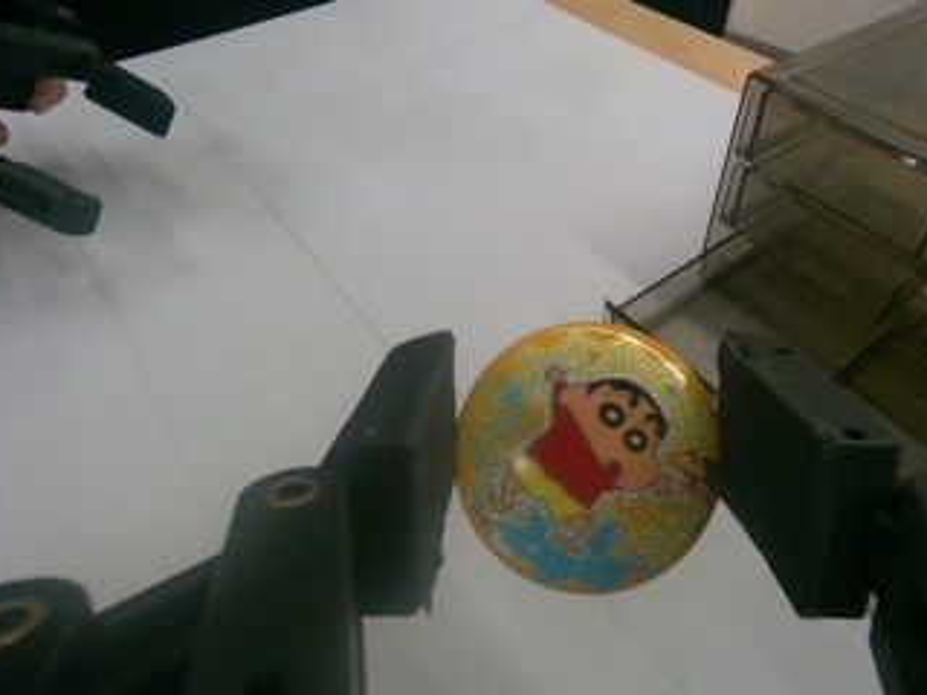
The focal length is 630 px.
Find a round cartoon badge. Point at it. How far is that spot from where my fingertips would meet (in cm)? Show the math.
Where the fingertips would meet: at (581, 383), depth ≈ 11.2 cm
Round cartoon badge: at (586, 432), depth ≈ 8.4 cm
Forward = object depth − fingertip depth = 8.4 − 11.2 = -2.8 cm
Right of the fingertips ≈ -0.2 cm
Down from the fingertips ≈ 0.5 cm
Total distance = √(forward² + right² + down²) = √((-2.8)² + (-0.2)² + 0.5²) = 2.9 cm
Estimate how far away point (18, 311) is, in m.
0.296
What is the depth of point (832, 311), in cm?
25.4
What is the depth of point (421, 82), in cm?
43.7
